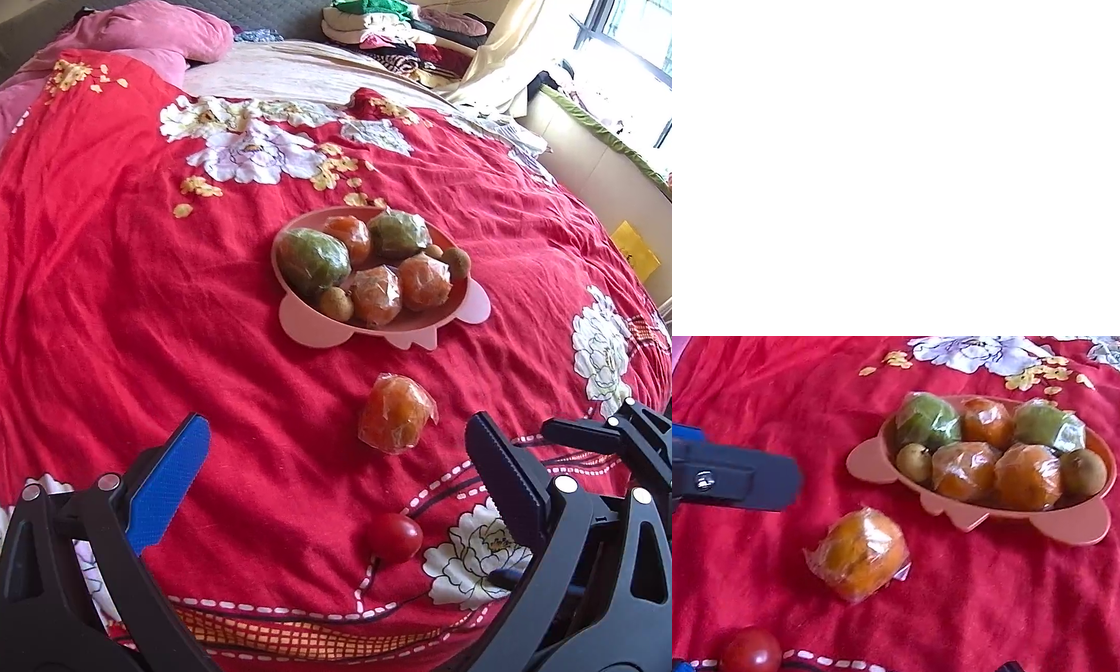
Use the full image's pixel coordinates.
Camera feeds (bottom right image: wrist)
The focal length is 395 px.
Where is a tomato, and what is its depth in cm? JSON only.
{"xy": [751, 656], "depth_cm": 16.7}
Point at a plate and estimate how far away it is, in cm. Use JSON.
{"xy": [1074, 525], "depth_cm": 17.1}
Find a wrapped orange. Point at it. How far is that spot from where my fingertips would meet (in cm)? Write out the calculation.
Where the fingertips would meet: at (846, 668), depth ≈ 12.9 cm
Wrapped orange: at (862, 554), depth ≈ 17.1 cm
Ahead = object depth - fingertip depth = 17.1 - 12.9 = 4.2 cm
Right of the fingertips ≈ 0.7 cm
Down from the fingertips ≈ -3.9 cm
Straight-line distance = sqrt(ahead^2 + right^2 + down^2) = sqrt(4.2^2 + 0.7^2 + (-3.9)^2) = 5.8 cm
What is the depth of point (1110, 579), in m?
0.16
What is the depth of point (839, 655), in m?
0.17
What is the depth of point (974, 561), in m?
0.19
